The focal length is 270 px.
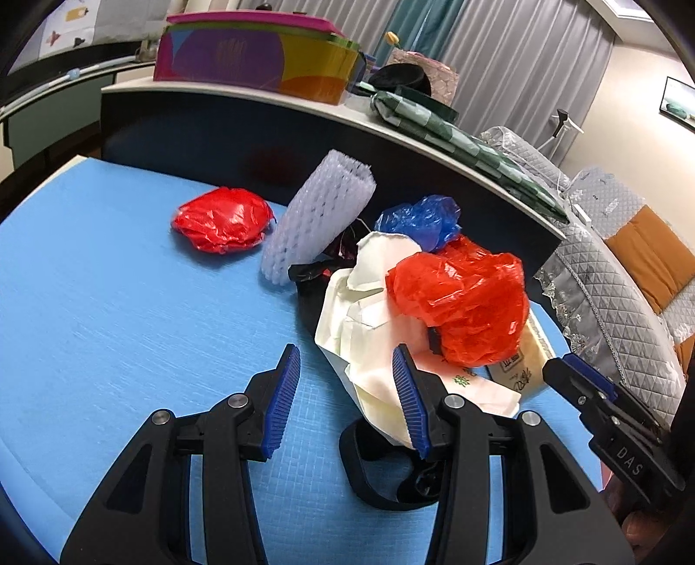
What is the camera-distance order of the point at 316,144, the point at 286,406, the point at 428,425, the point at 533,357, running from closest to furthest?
the point at 428,425 → the point at 286,406 → the point at 533,357 → the point at 316,144

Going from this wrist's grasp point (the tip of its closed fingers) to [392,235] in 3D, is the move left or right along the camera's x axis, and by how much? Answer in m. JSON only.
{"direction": "right", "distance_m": 0.026}

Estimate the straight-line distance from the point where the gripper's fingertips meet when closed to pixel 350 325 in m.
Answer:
0.014

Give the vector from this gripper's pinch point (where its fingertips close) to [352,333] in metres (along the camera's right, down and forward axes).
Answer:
(0.002, -0.010, 0.001)

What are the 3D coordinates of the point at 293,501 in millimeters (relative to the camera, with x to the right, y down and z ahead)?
(-25, 102, 92)

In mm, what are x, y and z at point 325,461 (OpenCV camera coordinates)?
(-11, 89, 112)

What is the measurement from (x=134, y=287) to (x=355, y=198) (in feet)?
0.506

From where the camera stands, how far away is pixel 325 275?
0.547 feet

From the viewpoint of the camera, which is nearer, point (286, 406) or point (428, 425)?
point (428, 425)

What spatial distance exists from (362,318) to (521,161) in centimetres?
174.4

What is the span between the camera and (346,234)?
20.2 centimetres

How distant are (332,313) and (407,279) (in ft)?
0.139

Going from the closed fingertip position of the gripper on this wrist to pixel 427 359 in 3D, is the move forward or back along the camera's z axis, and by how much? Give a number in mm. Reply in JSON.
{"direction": "forward", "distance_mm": 23}

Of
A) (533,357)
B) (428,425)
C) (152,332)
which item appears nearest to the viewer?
(428,425)

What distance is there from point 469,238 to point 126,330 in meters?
0.297

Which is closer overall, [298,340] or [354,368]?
[354,368]

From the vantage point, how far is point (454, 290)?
0.129 metres

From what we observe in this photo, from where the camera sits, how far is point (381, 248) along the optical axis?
14.7 centimetres

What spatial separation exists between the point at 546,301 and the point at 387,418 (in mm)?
917

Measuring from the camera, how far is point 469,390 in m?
0.139

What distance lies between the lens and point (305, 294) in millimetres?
166

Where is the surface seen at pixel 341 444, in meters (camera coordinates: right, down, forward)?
(-0.003, 0.082, 0.119)

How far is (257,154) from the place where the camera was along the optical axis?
215 millimetres

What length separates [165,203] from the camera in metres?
0.196

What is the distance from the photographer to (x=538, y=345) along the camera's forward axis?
151mm

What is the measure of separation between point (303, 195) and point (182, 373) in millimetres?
123

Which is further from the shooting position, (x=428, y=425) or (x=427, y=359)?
(x=427, y=359)
